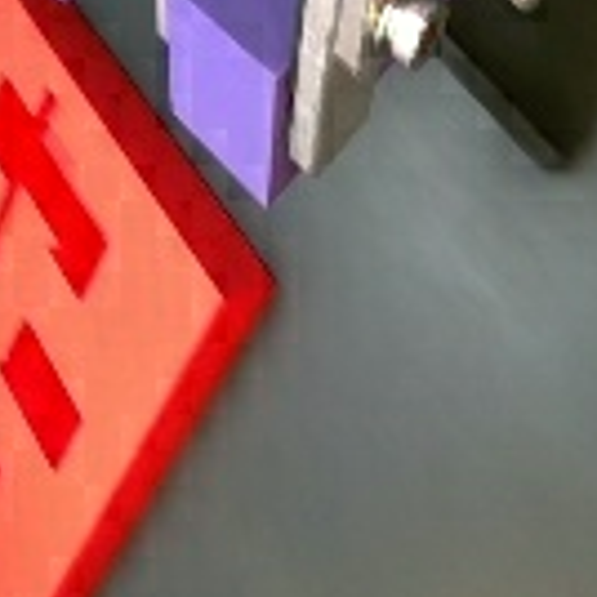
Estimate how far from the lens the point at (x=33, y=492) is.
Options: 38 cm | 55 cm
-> 38 cm
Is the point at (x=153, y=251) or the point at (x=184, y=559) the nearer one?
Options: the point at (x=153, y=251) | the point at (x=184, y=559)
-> the point at (x=153, y=251)
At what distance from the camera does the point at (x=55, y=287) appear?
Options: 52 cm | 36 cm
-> 36 cm
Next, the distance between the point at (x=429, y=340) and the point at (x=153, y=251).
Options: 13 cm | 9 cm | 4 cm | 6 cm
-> 13 cm
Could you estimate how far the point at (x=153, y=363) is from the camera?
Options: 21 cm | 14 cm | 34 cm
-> 34 cm
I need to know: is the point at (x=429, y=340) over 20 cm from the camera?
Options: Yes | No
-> Yes
